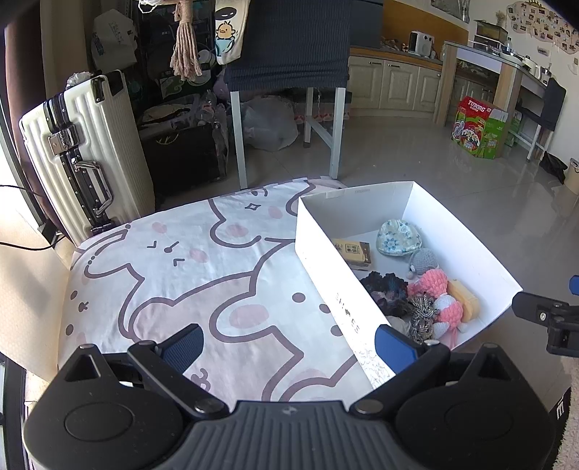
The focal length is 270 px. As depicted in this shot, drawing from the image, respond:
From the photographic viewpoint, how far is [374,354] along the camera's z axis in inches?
11.60

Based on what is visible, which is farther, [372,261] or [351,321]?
[372,261]

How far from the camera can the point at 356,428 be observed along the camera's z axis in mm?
47

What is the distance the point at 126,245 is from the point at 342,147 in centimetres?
109.9

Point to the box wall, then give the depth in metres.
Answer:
[332,290], 0.380 metres

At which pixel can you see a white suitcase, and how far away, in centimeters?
(82,152), 45.1 centimeters

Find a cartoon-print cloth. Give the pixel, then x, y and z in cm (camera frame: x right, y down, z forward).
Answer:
(181, 274), at (-20.0, 7.0, 46.7)

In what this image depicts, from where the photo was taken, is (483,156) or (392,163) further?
(483,156)

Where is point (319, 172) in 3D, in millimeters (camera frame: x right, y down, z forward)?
(125, -262, 1100)

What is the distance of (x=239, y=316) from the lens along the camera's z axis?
15.92 inches

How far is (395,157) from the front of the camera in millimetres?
1251

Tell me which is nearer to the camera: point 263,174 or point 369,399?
point 369,399

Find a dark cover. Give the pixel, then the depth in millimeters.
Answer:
(289, 46), 641 millimeters

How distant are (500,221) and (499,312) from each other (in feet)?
2.616

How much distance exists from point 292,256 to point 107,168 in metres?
0.468

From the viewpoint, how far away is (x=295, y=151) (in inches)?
48.95

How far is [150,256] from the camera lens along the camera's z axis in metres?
0.504

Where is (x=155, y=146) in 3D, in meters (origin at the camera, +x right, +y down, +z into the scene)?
(-0.474, -0.326, 0.846)

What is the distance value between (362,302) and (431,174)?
3.597 feet

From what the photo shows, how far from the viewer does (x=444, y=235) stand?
0.458 m

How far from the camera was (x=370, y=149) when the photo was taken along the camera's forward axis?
4.269 feet
